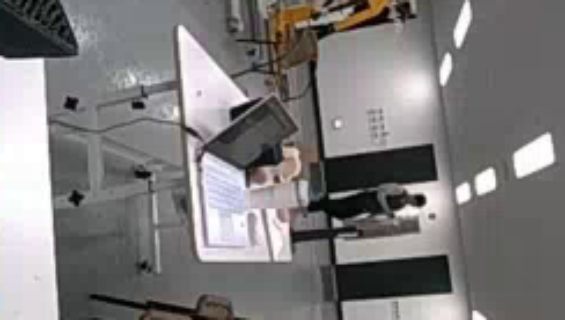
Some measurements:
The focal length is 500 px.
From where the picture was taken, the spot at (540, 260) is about 5.34 m away.
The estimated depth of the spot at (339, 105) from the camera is 9.06 m.
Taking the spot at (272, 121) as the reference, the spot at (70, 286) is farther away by 0.39 m.
